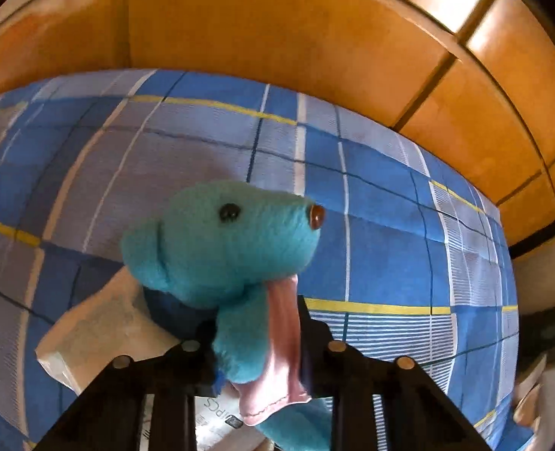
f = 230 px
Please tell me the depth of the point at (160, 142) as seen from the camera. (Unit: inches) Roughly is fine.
6 inches.

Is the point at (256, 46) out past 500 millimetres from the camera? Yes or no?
No.

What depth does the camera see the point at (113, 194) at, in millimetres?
129 millimetres.

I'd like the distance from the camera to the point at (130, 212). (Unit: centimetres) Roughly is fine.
13 centimetres.

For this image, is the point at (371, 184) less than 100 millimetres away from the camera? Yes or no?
No.

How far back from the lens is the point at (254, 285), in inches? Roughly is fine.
3 inches.

